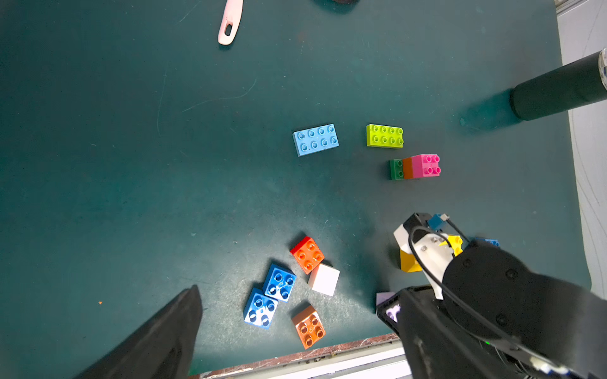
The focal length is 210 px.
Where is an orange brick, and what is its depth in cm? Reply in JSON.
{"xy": [308, 255], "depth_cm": 27.4}
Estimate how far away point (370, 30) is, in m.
0.35
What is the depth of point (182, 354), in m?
0.08
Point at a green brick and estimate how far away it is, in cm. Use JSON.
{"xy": [397, 174], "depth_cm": 33.4}
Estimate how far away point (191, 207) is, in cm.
25.1
